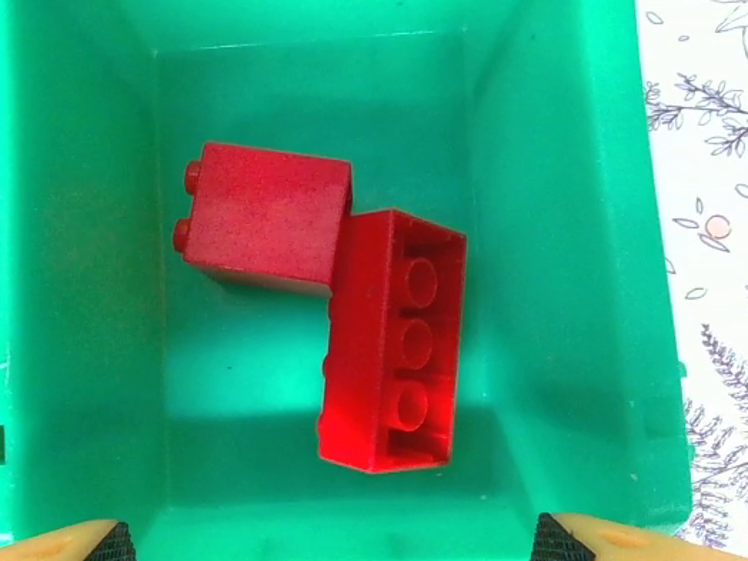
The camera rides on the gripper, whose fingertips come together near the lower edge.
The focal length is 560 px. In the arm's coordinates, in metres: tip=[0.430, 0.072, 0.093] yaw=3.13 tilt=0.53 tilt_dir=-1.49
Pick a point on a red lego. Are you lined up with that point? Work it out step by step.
Red lego: pixel (390, 366)
Where the gripper would land: (344, 470)
Gap right in the image ≈ 0.013 m
Gap up in the image ≈ 0.031 m
Image right, in the arm's axes = (cos(yaw), sin(yaw)) = (cos(3.13), sin(3.13)) = (-1.000, 0.012)
Image up, in the arm's axes = (-sin(yaw), cos(yaw)) = (-0.012, -1.000)
Move = gap right × image right + gap up × image up = 0.013 × (-1.000, 0.012) + 0.031 × (-0.012, -1.000) = (-0.013, -0.031) m
Goal = tip + move = (0.430, 0.072) + (-0.013, -0.031) = (0.417, 0.041) m
Distance to move = √((-0.013)² + (-0.031)²) = 0.034 m
Lined up (within 0.02 m)? 0.034 ≥ 0.02, so no
